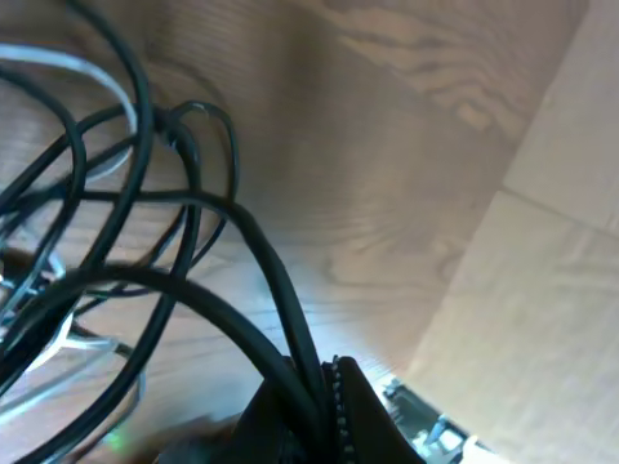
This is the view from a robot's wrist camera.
> Estimate how far from the lens the surface at x=136, y=410 is.
(A) 0.190 m
(B) 0.110 m
(C) 0.326 m
(C)
> Is the surface at x=377, y=230 or the surface at x=62, y=114 the nearer one?
(A) the surface at x=377, y=230
(B) the surface at x=62, y=114
(B)
> Estimate the distance from the camera to the surface at x=587, y=307.
(A) 0.285 m
(B) 0.132 m
(C) 0.618 m
(C)
